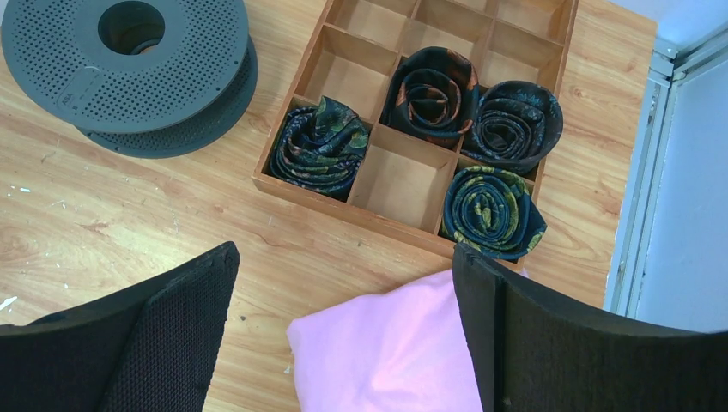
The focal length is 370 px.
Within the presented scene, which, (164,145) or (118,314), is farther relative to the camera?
(164,145)

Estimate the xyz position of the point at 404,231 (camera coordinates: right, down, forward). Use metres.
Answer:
(0.040, 0.025, 0.336)

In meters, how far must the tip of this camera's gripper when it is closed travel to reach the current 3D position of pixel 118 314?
0.09

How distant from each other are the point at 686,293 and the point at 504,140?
0.26m

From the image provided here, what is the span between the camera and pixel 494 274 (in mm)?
107

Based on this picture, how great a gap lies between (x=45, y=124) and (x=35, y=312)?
0.18 metres

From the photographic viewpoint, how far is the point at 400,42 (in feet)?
1.32

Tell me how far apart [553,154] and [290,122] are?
29.9cm

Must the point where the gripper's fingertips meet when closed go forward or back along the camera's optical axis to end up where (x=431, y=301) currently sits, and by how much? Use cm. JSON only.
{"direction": "forward", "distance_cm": 19.2}

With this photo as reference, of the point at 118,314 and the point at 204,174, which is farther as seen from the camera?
the point at 204,174

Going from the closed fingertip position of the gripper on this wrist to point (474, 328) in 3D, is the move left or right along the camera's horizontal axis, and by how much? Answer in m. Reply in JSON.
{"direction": "right", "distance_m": 0.043}

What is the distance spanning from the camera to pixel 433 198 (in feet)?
1.25

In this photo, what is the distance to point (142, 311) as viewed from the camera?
8.3cm

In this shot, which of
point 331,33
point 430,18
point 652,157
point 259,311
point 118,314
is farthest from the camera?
point 652,157

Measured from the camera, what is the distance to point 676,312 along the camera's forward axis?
1.312ft

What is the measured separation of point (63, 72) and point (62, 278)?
18.0cm

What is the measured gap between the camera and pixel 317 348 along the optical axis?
1.053 feet

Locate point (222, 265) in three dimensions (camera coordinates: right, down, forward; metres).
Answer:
(-0.049, 0.022, 0.130)

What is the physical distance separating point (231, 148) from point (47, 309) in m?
0.22

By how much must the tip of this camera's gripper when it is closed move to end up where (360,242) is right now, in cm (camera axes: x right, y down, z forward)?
(0.5, 2.0, 22.5)

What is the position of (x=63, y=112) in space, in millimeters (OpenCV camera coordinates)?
(-242, -75, 298)

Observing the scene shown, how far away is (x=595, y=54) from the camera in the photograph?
0.46 meters

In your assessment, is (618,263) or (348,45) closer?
(348,45)

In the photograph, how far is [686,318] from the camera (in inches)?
15.28

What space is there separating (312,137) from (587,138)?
1.079 ft

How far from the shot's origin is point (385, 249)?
1.232ft

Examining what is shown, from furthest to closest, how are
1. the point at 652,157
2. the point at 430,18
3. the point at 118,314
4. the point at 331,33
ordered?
the point at 652,157 → the point at 430,18 → the point at 331,33 → the point at 118,314
